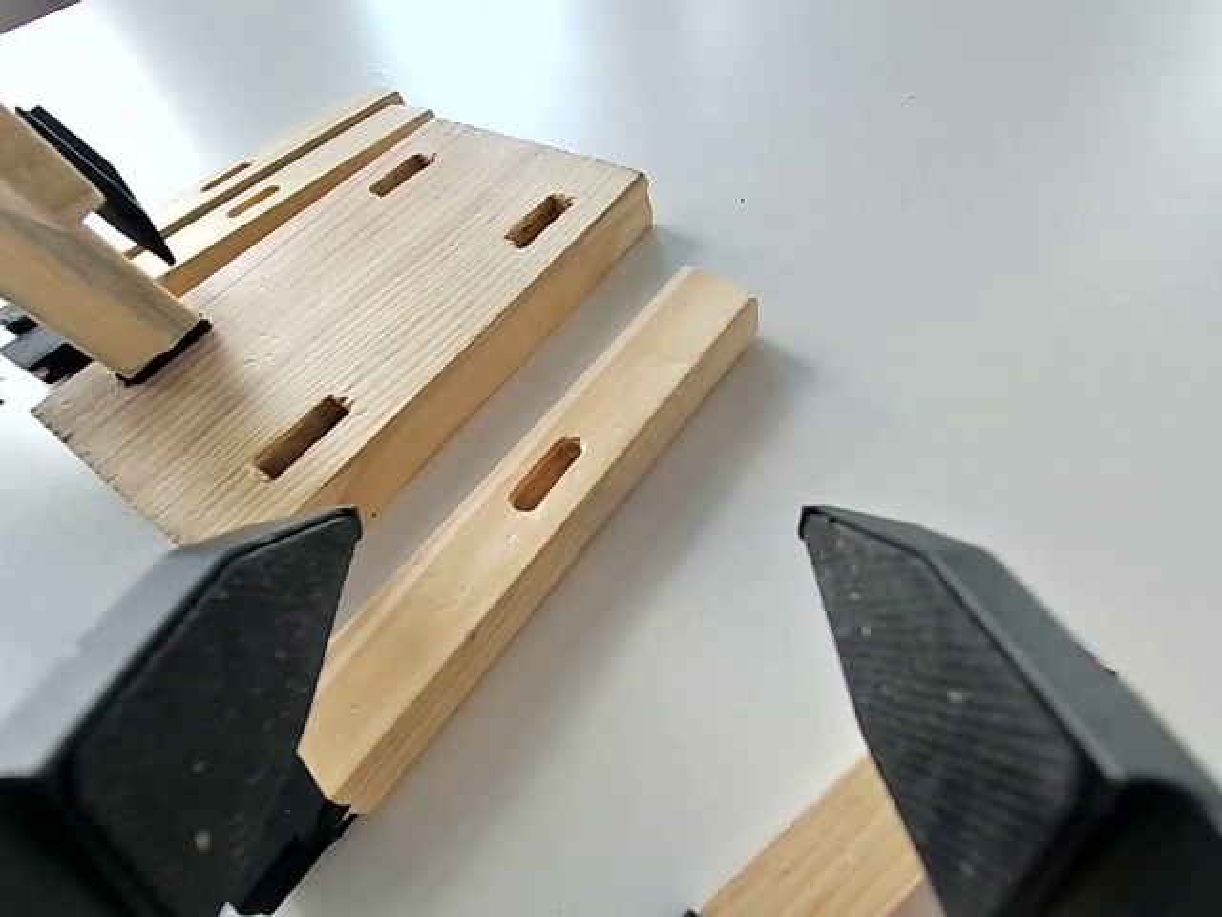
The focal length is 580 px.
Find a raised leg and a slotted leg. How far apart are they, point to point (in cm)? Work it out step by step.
Raised leg: at (79, 268), depth ≈ 19.6 cm
Slotted leg: at (573, 449), depth ≈ 18.8 cm
Offset in the image plane ≈ 18.0 cm
Depth offset = 19.6 − 18.8 = 0.8 cm
Straight-line distance = √(offset in the image plane² + depth offset²) = √(18.0² + 0.8²) = 18.0 cm
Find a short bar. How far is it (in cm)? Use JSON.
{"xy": [820, 870], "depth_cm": 12.5}
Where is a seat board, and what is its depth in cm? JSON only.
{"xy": [380, 304], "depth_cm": 22.4}
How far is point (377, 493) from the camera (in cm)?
20.0
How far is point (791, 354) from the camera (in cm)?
21.7
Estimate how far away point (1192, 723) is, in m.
0.140
